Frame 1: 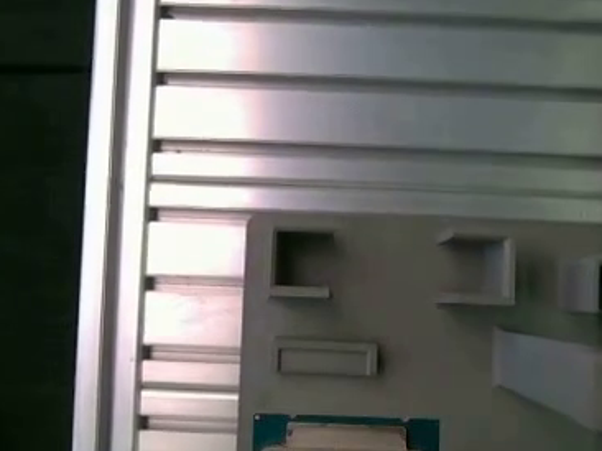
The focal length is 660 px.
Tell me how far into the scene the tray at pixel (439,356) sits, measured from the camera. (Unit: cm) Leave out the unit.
36.2
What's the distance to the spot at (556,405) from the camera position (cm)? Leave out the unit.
27.3
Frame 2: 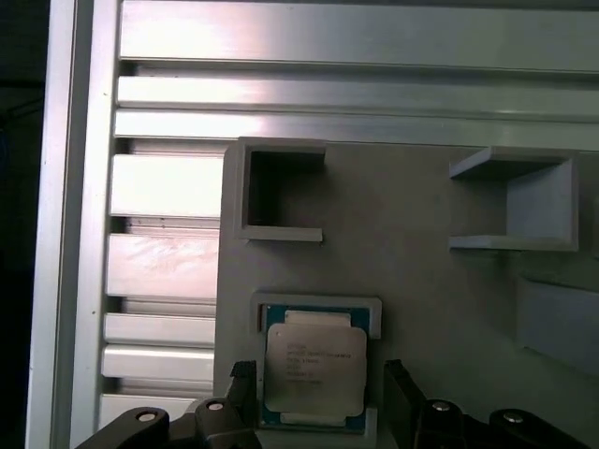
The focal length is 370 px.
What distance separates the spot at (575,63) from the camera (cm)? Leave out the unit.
18.2
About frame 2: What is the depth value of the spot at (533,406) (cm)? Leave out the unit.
17.1
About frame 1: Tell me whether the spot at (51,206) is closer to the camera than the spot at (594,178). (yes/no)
no
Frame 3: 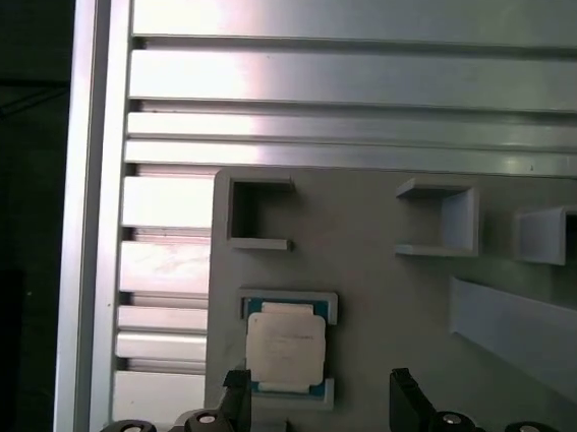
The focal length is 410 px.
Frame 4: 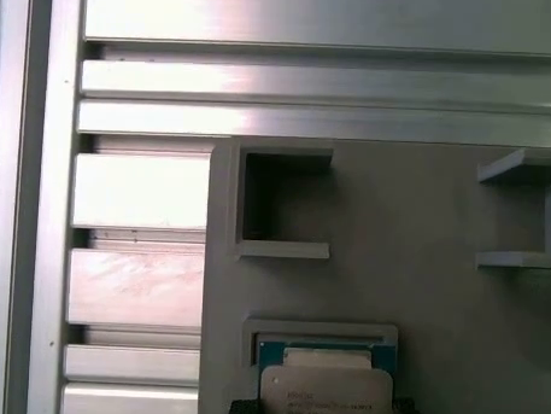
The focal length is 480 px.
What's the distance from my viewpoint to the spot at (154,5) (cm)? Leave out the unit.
21.0
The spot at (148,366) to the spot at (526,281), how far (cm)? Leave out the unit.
15.6
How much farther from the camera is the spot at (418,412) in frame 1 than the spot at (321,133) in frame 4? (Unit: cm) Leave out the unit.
15.8
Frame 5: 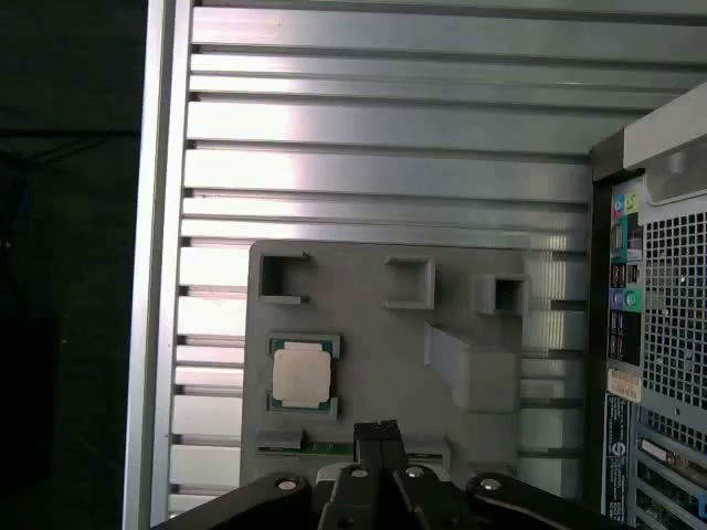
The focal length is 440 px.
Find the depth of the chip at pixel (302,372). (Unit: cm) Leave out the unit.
33.0
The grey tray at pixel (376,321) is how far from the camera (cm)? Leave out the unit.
34.6
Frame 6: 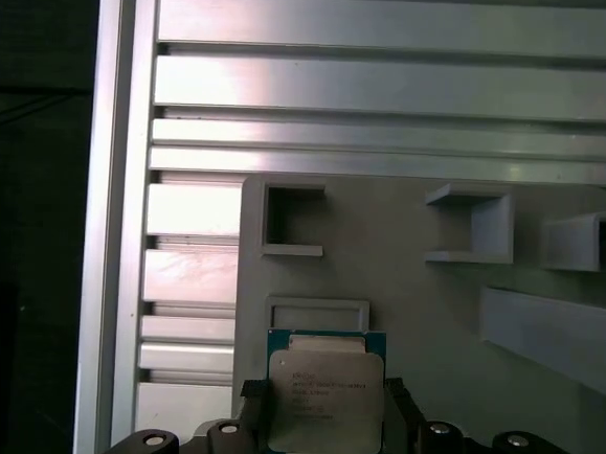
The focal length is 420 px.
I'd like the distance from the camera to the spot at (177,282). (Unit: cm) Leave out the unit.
24.9
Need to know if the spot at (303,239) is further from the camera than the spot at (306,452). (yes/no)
yes
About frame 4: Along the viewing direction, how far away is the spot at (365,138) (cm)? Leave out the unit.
20.0
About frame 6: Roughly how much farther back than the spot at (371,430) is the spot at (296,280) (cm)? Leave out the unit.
9.2
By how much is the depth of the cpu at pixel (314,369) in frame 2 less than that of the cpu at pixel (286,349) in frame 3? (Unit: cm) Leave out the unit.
6.1
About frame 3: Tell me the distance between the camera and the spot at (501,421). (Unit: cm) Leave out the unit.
22.7
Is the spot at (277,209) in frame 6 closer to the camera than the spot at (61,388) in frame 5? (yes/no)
yes
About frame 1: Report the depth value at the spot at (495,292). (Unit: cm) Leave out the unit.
34.0
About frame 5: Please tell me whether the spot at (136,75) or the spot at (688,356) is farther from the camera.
spot at (136,75)
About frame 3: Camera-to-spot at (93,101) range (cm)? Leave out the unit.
25.5
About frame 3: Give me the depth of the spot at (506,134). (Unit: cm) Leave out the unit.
24.2
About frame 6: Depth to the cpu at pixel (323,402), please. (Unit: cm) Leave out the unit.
15.0
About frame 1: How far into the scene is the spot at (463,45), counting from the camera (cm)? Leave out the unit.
38.8
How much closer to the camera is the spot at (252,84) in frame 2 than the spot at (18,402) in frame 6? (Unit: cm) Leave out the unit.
87.5
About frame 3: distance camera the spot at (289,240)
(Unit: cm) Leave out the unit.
23.8
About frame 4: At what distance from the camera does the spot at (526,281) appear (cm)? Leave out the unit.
18.4
